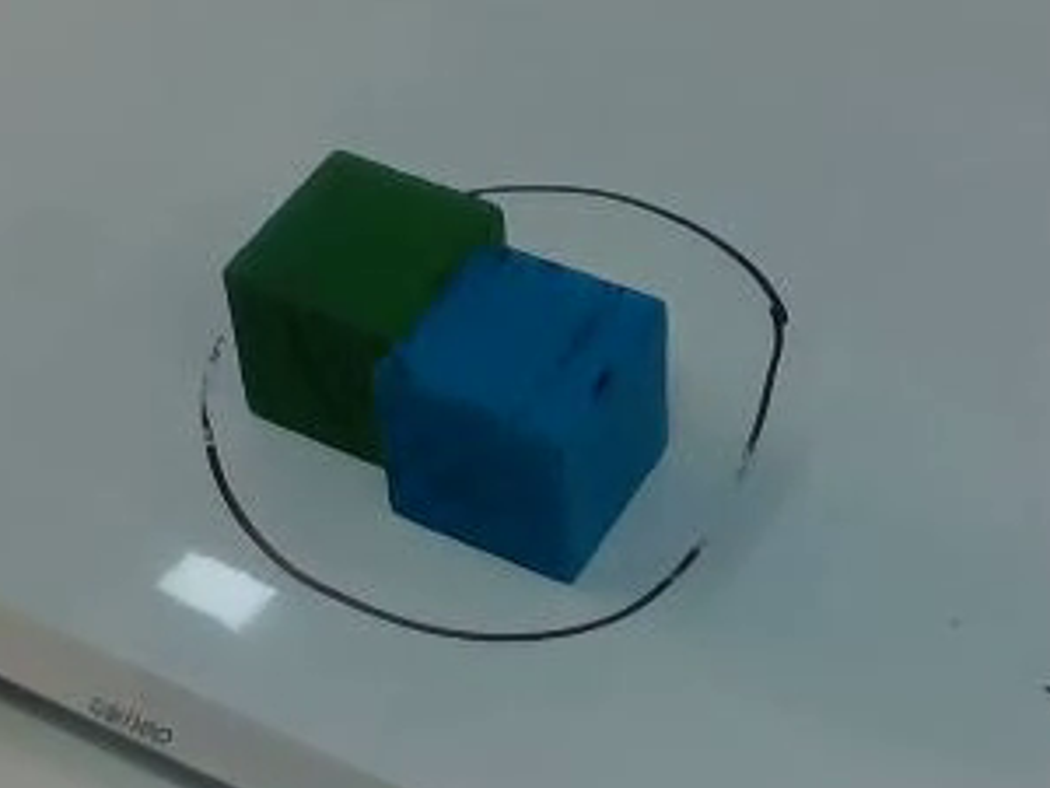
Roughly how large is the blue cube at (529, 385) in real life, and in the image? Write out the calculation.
Real size ≈ 6.7 cm
Opposite edges: (468, 540), (576, 270)
Size in the image = √((576 - 468)² + (540 - 270)²) = 291 px
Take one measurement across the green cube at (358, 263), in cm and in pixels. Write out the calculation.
Real size ≈ 6.7 cm
Opposite edges: (272, 419), (407, 177)
Size in the image = √((407 - 272)² + (419 - 177)²) = 277 px
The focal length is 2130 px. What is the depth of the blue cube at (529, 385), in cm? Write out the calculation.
Distance from the camera = focal length · real size / size in the image = 2130 · 6.7 / 291 = 49.0 cm
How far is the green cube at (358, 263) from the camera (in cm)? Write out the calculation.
Distance from the camera = focal length · real size / size in the image = 2130 · 6.7 / 277 = 51.5 cm
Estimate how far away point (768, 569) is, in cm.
49.5
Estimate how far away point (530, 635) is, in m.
0.487
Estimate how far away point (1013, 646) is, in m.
0.475
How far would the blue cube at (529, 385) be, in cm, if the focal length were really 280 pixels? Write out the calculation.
Distance from the camera = focal length · real size / size in the image = 280 · 6.7 / 291 = 6.4 cm
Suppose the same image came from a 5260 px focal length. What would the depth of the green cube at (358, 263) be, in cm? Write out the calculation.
Distance from the camera = focal length · real size / size in the image = 5260 · 6.7 / 277 = 127.2 cm
